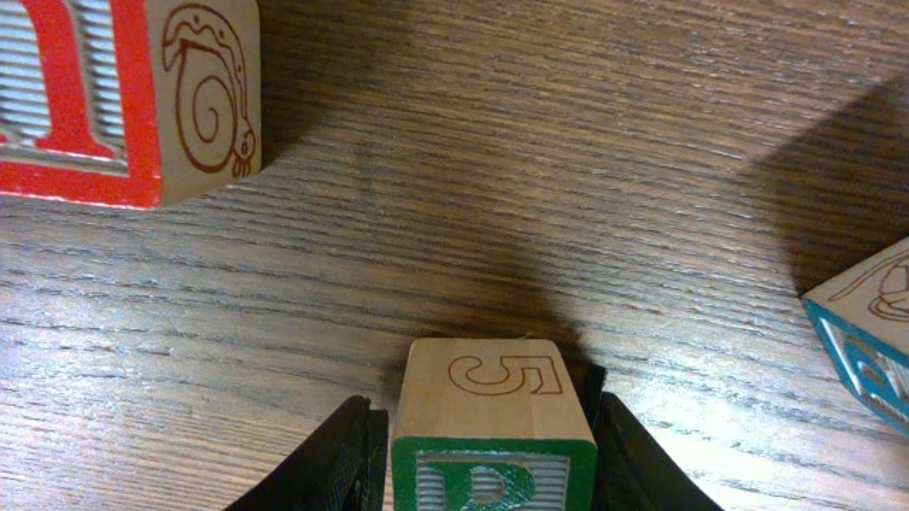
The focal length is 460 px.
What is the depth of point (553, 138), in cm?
8.3
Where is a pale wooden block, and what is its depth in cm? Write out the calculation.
Location: (493, 446)
Edge pixels: (396, 425), (587, 425)
Apparent size = 587 - 396 = 191 px
Physical size ≈ 3.0 cm
Depth = focal length · physical size / apparent size = 460 · 3.0 / 191 = 7.2 cm
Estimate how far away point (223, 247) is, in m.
0.091
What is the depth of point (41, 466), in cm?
10.9
